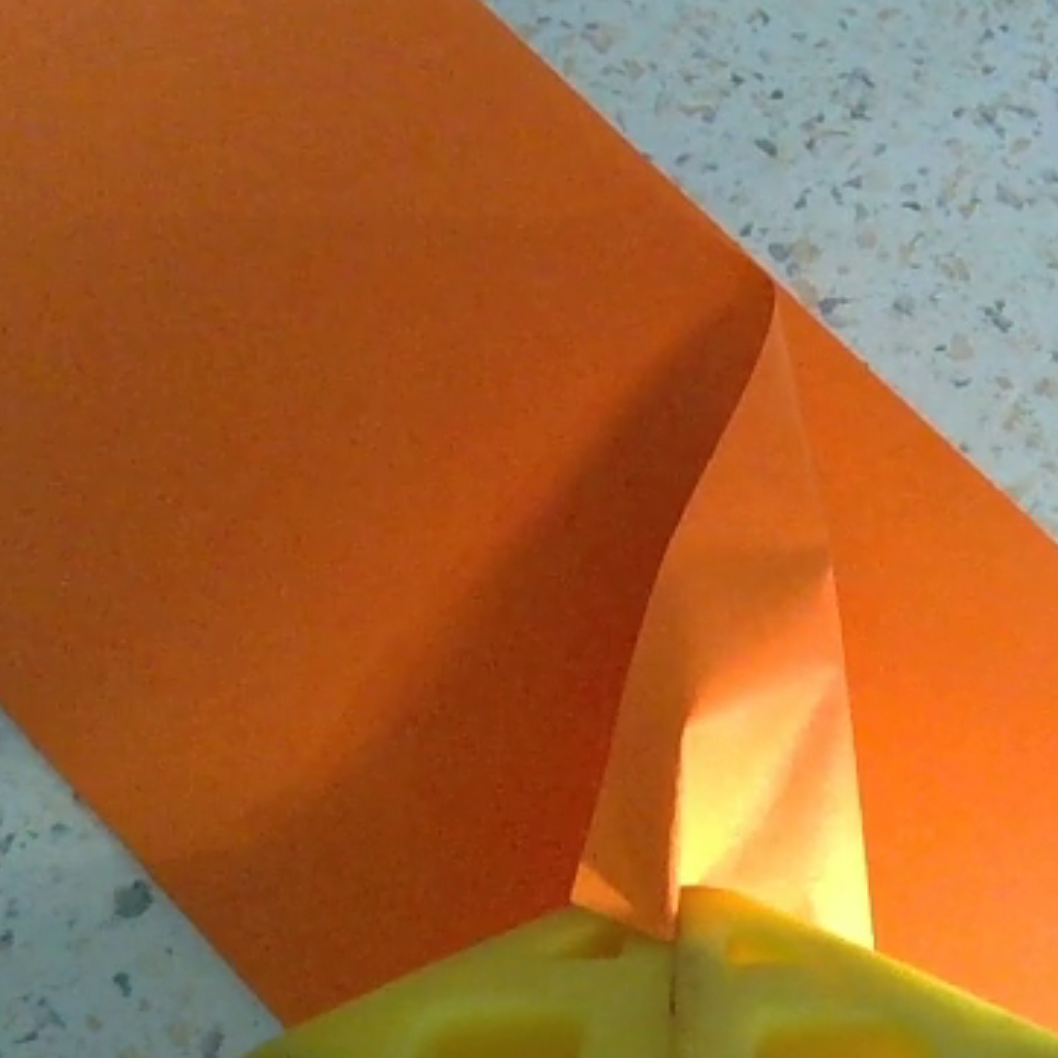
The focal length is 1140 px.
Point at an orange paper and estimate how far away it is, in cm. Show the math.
Position in the image: (381, 492)
Endpoints: (112, 826), (693, 210)
Apparent span = √((693 − 112)² + (826 − 210)²) = 847 px
True span ≈ 9.8 cm
Depth = focal length × true span / apparent span = 1140 × 9.8 / 847 = 13.2 cm
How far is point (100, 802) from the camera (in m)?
0.115
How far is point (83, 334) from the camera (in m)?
0.129
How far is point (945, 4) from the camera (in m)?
0.164
